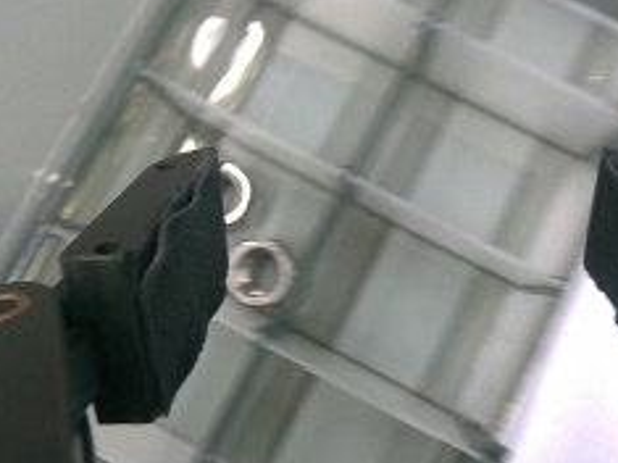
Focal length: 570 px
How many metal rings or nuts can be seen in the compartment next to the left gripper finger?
Two.
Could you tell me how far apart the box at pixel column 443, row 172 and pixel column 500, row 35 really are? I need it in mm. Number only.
53
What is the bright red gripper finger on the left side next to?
The gripper finger on the left is black, not red, and it is next to small metal ring-shaped parts.
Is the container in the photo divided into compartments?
Yes, it is split into compartments by thin dividers.
